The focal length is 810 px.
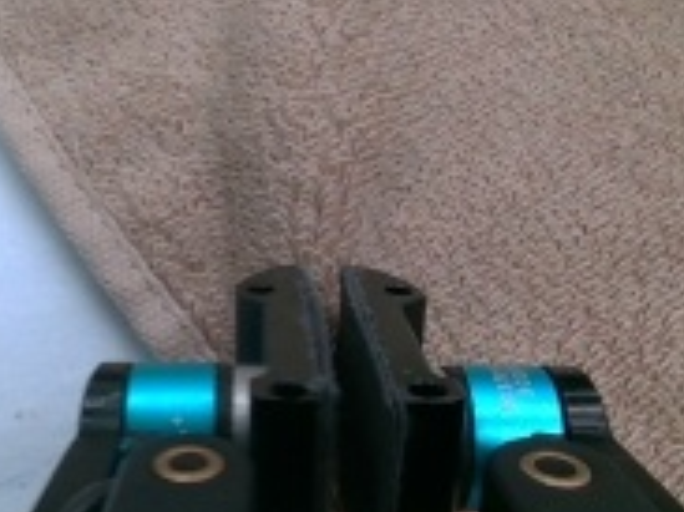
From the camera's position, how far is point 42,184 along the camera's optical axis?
0.351 ft

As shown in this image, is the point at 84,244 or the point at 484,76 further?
the point at 484,76

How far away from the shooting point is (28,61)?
0.12m

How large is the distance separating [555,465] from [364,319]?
1.00 inches

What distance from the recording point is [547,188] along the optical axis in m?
0.13

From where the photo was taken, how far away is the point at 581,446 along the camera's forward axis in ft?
0.25

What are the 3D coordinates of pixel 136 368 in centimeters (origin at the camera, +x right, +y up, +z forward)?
(-2.1, -1.1, 7.9)

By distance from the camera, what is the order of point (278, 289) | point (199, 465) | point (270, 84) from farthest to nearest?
point (270, 84)
point (278, 289)
point (199, 465)

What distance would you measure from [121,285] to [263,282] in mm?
17

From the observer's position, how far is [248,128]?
0.384ft

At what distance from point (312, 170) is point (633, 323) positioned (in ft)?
0.16

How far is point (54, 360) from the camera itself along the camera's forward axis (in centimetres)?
10.8

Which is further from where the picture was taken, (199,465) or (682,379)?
(682,379)

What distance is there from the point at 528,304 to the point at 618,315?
0.040 feet

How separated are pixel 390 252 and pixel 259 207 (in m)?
0.02

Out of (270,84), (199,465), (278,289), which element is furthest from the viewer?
(270,84)

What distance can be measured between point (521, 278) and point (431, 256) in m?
0.01

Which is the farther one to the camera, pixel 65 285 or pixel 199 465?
pixel 65 285

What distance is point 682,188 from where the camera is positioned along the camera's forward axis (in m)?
0.13

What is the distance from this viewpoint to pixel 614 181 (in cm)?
13.1

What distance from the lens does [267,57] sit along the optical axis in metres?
0.13

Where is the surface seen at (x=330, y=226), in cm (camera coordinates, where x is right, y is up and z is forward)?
(-0.2, 0.4, 11.1)

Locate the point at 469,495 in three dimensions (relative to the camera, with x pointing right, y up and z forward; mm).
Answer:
(12, -23, 79)
